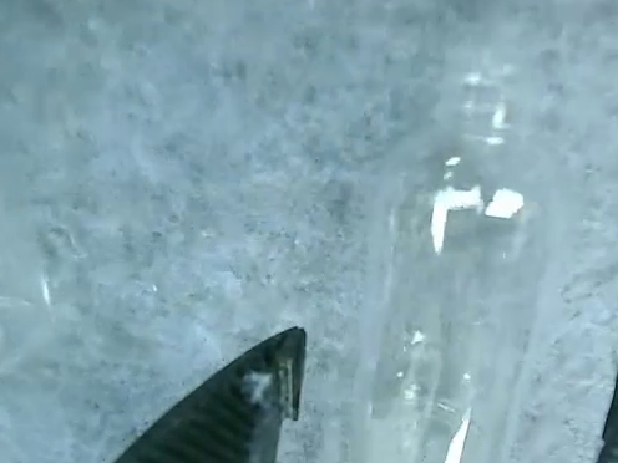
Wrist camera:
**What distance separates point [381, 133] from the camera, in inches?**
I'd say 5.2 inches.

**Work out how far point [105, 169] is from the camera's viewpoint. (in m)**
0.148 metres from the camera.

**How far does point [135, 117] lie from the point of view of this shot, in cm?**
Somewhere near 14.1 centimetres.

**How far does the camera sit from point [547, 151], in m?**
Depth: 0.129 metres.

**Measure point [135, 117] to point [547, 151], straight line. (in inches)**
Roughly 3.9 inches.

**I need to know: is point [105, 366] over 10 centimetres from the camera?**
Yep

